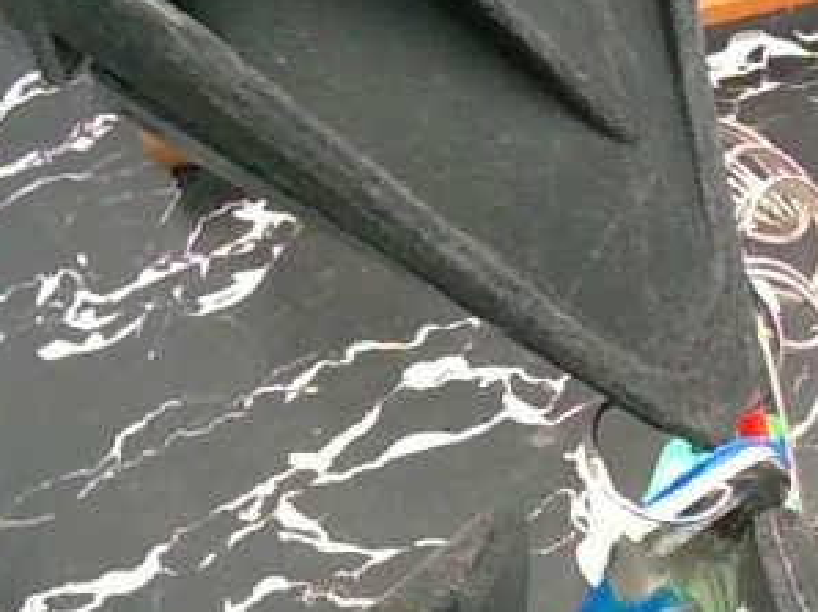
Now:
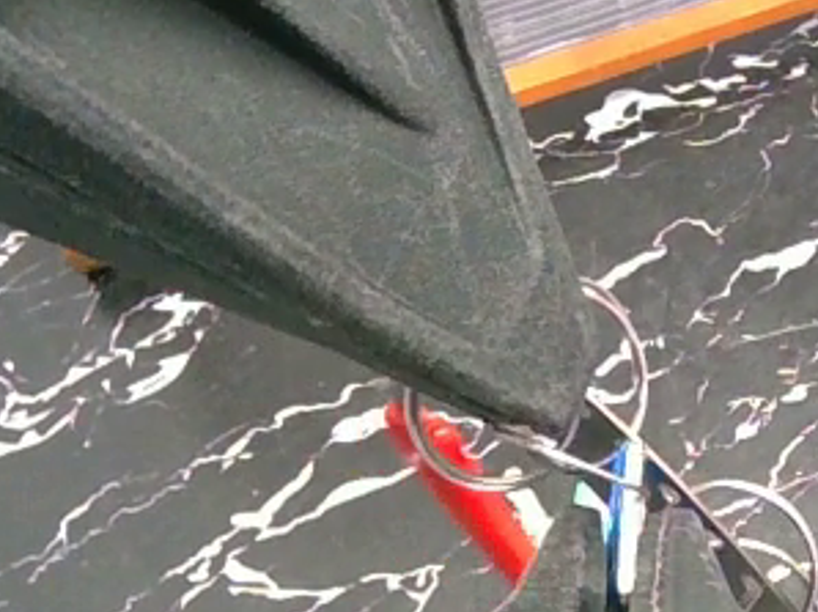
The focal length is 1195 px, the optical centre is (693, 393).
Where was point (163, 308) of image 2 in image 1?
[243, 216]
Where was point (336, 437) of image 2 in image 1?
[406, 382]
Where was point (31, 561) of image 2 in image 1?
[82, 474]
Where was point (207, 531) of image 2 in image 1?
[262, 467]
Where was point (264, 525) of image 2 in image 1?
[322, 469]
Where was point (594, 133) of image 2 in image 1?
[713, 76]
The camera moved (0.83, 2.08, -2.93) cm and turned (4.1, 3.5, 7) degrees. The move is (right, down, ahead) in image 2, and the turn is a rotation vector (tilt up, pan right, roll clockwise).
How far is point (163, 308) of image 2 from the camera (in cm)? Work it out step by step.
Match in image 1: (243, 216)
Lens distortion: small
With the camera's turn undone = (243, 216) rotated by (-4.1, -3.5, -7) degrees = (147, 361)
Shift in y = 361 - 308 = 53 px
Pixels from centre = 361 - 393 = -32 px
Depth = (focal length · move down - pixels from centre · move ahead) / shift = (1195 · 2.08 - (-32) · (-2.93)) / 53 = (2485.6 - 93.76) / 53 = 2391.84 / 53 = 45.1 cm
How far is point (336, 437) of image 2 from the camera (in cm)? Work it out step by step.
Match in image 1: (406, 382)
Lens distortion: small
With the camera's turn undone = (406, 382) rotated by (-4.1, -3.5, -7) degrees = (333, 508)
Shift in y = 508 - 437 = 71 px
Pixels from centre = 508 - 393 = 115 px
Depth = (focal length · move down - pixels from centre · move ahead) / shift = (1195 · 2.08 - 115 · (-2.93)) / 71 = (2485.6 - (-336.95)) / 71 = 2822.55 / 71 = 39.8 cm
